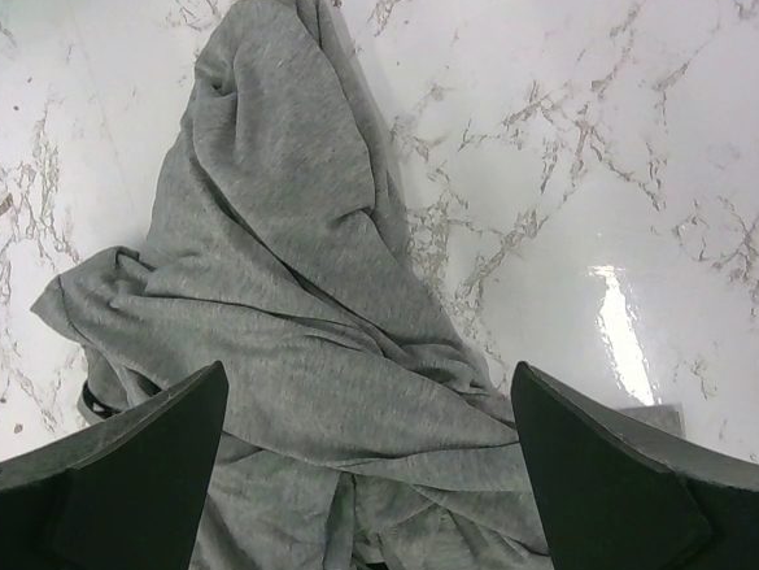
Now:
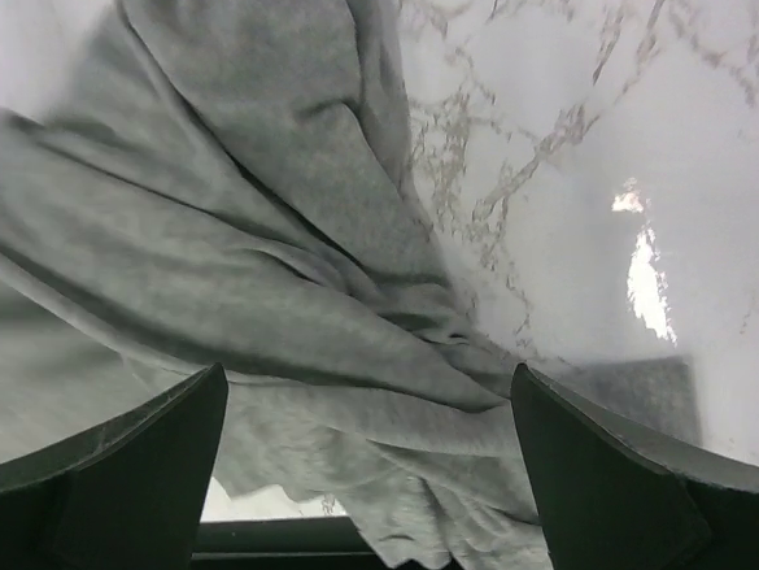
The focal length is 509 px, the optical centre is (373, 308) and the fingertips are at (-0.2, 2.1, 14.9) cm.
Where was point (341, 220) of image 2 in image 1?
[366, 300]
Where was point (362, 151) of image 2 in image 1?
[378, 246]
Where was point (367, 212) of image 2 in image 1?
[385, 292]
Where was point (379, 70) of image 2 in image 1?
[387, 184]
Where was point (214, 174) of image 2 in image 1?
[269, 277]
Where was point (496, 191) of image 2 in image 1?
[473, 275]
